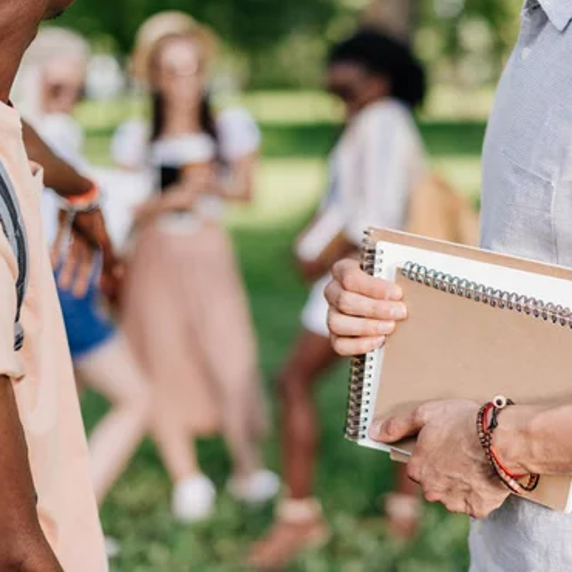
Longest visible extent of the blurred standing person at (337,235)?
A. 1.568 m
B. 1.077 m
A
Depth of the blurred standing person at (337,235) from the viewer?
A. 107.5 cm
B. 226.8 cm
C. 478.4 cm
C
